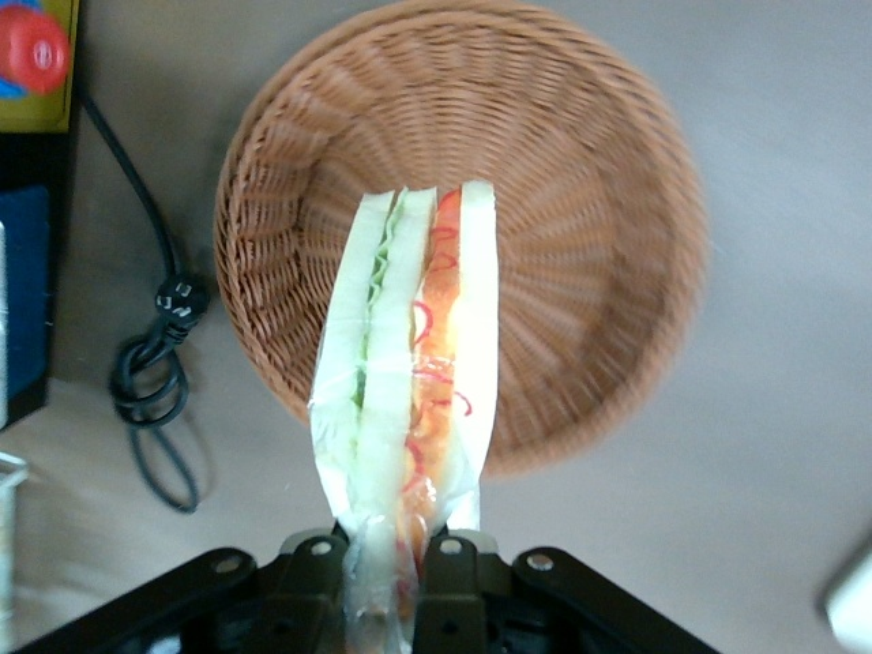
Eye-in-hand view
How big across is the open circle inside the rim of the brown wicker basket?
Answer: around 0.27 metres
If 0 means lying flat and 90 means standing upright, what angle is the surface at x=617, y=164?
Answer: around 58°
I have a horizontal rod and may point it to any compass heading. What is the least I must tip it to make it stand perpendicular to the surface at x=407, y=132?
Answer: around 87°
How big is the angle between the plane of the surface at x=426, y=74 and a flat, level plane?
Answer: around 58°
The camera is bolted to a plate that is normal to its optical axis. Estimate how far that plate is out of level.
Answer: around 21°
